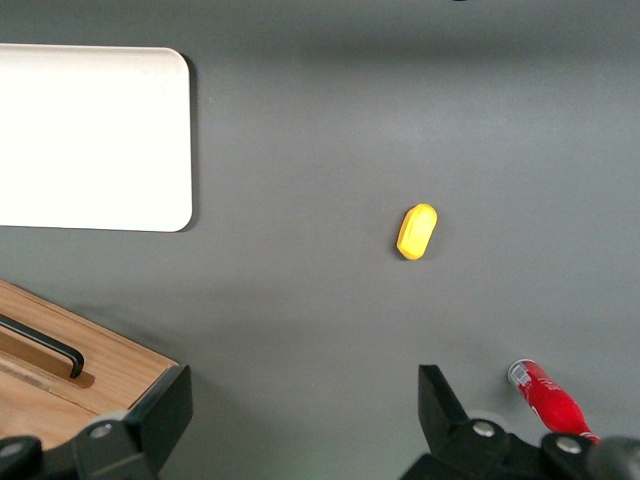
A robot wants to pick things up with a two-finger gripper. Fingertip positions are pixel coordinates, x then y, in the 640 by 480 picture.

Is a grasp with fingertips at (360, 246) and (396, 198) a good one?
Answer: No

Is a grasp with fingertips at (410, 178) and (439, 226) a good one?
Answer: No

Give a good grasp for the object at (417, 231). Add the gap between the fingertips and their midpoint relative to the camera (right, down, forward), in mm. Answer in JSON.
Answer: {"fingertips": [[384, 236], [443, 225]], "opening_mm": 90, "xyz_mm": [133, -15, 577]}

